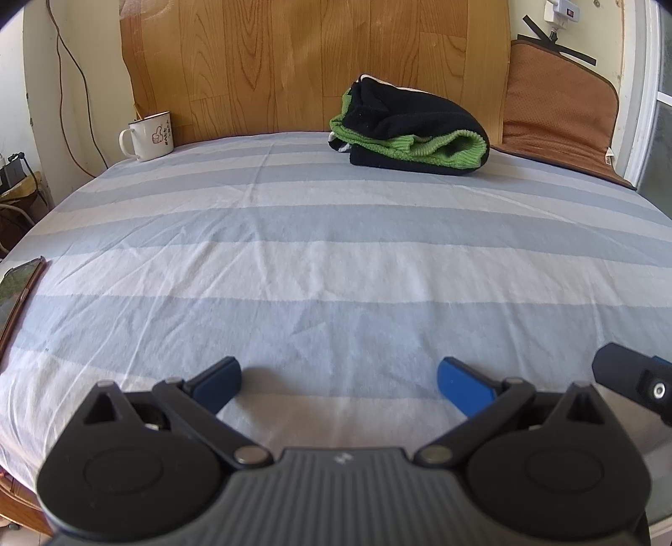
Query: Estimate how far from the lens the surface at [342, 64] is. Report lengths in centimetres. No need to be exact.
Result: 47 centimetres
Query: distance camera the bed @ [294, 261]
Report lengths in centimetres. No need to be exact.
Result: 22 centimetres
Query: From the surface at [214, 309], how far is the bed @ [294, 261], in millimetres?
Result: 65 millimetres
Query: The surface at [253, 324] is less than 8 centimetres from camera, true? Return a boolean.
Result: false
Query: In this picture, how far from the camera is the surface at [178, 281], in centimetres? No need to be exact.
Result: 20 centimetres
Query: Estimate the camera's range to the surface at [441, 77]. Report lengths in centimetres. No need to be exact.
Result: 48 centimetres
